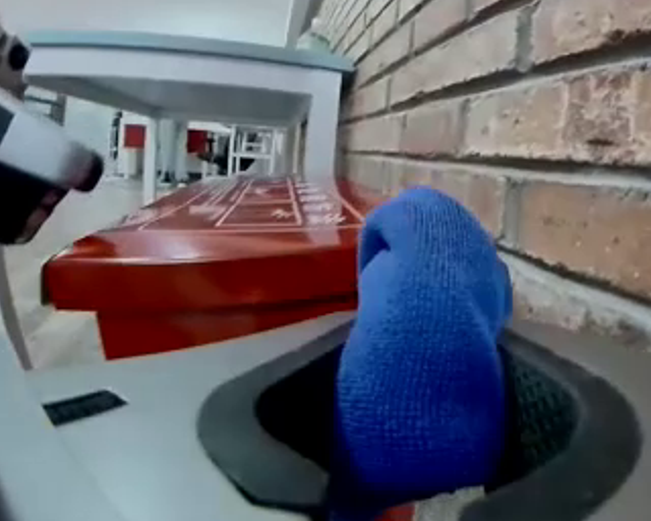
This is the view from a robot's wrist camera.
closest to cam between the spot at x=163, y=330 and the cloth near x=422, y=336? the cloth near x=422, y=336
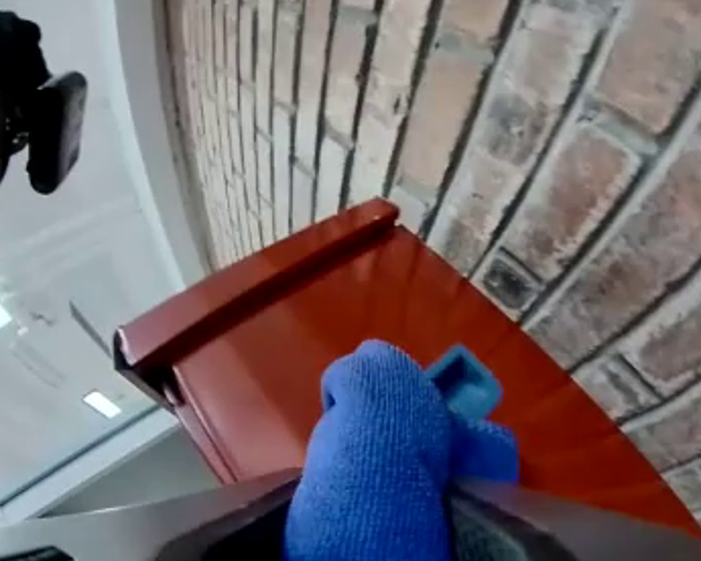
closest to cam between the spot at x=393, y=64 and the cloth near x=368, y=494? the cloth near x=368, y=494
